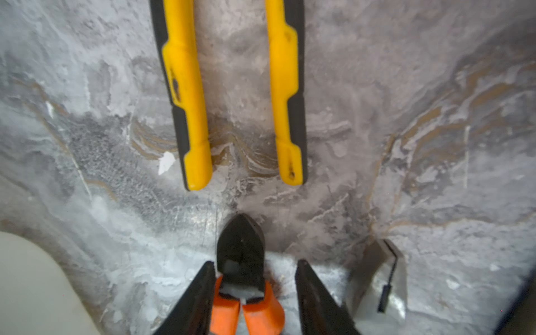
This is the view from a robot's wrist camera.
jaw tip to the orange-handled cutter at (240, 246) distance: 1.8 centimetres
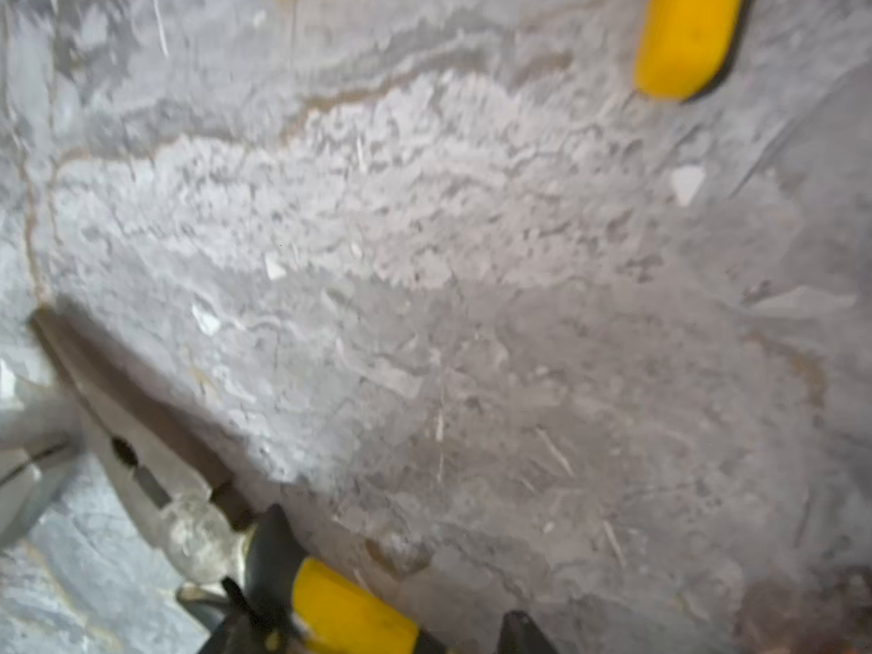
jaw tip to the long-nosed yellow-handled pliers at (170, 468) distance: 5.6 centimetres
